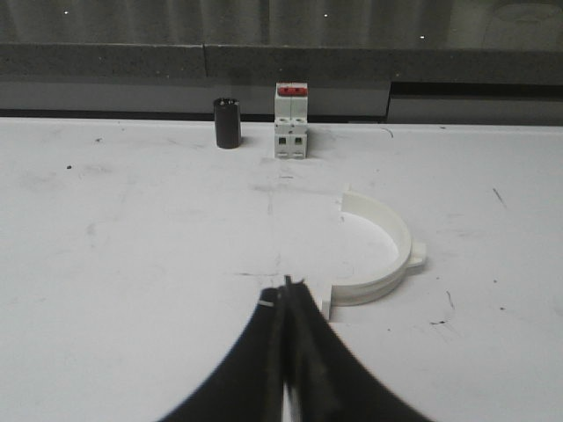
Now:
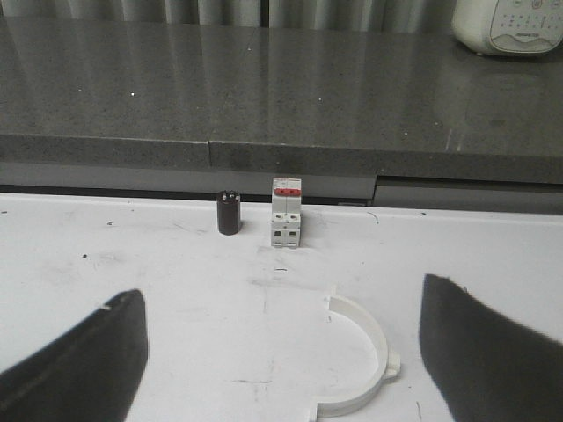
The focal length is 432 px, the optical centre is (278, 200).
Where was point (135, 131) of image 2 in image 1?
[122, 39]
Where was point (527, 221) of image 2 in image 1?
[557, 132]
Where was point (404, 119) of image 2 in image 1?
[419, 27]
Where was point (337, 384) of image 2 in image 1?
[353, 276]
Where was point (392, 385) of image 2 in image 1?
[417, 276]
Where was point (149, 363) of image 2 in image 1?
[138, 259]
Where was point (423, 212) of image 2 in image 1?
[442, 126]
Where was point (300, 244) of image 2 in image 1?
[307, 155]
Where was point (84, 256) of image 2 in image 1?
[69, 167]
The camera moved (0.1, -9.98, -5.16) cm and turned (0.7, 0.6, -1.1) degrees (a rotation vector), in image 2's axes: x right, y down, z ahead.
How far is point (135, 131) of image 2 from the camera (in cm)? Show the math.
In image 1: (122, 39)
Lens distortion: small
With the camera's turn undone = (122, 39) rotated by (-0.7, -0.6, 1.1) degrees = (121, 41)
Disparity in y = 41 − 131 = -90 px
Pixels from centre = 41 − 200 = -159 px
Depth = (focal length × move down − pixels from centre × move ahead) ÷ disparity = (432 × (-9.98) − (-159) × (-5.16)) ÷ (-90) = (-4311.36 − 820.44) ÷ (-90) = -5131.8 ÷ (-90) = 57.0 cm
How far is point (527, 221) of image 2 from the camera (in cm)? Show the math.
In image 1: (557, 132)
Lens distortion: small
With the camera's turn undone = (557, 132) rotated by (-0.7, -0.6, 1.1) degrees = (551, 143)
Disparity in y = 143 − 221 = -78 px
Pixels from centre = 143 − 200 = -57 px
Depth = (focal length × move down − pixels from centre × move ahead) ÷ disparity = (432 × (-9.98) − (-57) × (-5.16)) ÷ (-78) = (-4311.36 − 294.12) ÷ (-78) = -4605.48 ÷ (-78) = 59.0 cm
